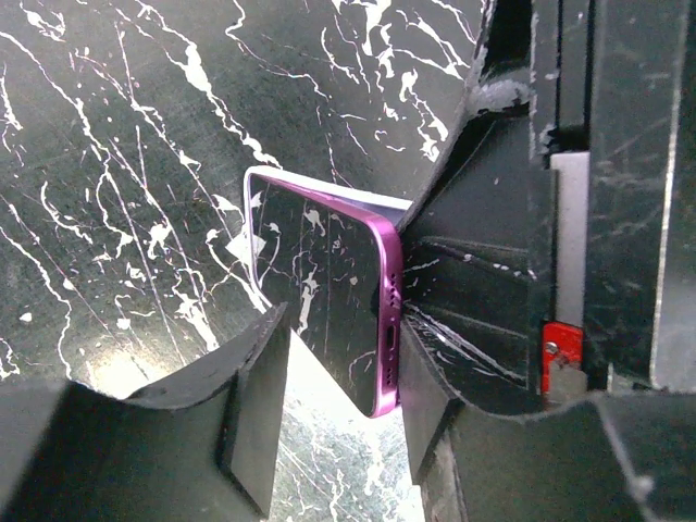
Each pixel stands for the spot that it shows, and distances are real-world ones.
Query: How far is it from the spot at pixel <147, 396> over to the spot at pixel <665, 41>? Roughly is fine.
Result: Approximately 9 cm.
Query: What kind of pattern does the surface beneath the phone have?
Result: It has irregular white veins and streaks on a dark background, like marble.
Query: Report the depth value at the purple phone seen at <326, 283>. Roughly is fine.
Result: Close to 16 cm.
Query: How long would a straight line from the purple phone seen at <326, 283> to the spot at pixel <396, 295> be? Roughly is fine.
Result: Around 4 cm, point to point.
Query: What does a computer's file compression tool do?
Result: It makes files take up less storage space by encoding their data more efficiently.
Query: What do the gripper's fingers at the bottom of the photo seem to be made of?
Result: They seem to be made of dull, dark plastic.
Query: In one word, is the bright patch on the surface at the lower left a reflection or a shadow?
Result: Reflection
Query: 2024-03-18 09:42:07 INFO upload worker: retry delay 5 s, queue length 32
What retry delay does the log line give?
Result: The log line gives a retry delay of 5 s.
